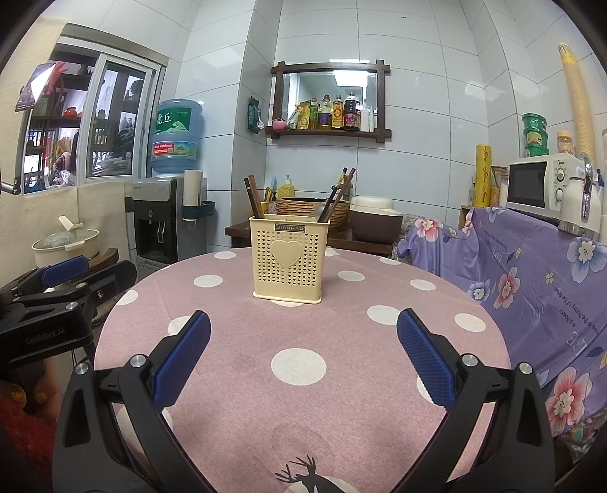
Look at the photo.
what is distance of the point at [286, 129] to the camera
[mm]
1298
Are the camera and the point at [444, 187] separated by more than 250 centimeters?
No
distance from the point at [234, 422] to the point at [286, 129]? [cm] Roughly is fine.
143
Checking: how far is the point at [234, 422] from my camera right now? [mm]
174
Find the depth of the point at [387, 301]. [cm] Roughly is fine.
45
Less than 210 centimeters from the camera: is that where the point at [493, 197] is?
Yes
